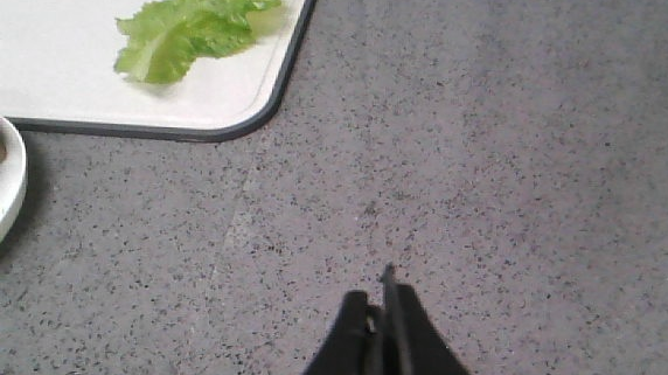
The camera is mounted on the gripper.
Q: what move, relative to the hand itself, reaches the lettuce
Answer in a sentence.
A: The three-part move needed to put the fingertips on the lettuce is 5.4in to the left, 0.9in up and 14.7in forward.
